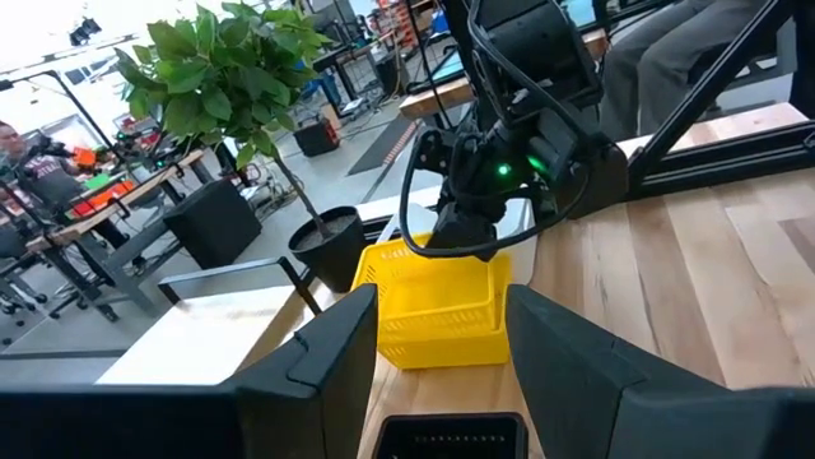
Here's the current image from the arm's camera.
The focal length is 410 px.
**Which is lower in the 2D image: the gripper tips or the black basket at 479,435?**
The black basket at 479,435.

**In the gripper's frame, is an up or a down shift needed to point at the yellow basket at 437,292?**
Down.

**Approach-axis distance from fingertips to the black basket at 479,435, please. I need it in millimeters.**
138 mm.

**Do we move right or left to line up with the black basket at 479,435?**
Right.

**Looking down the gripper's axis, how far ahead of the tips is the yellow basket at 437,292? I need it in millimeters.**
337 mm.

